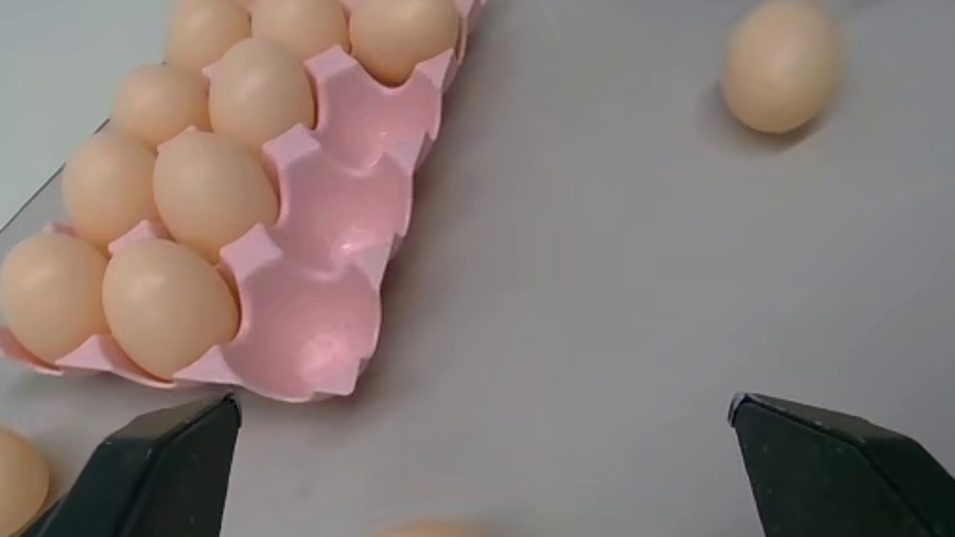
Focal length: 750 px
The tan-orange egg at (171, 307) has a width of 36 millimetres.
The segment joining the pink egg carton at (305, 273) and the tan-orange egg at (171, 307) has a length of 43 millimetres.
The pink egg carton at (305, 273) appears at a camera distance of 237 millimetres.
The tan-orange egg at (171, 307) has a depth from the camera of 222 millimetres.
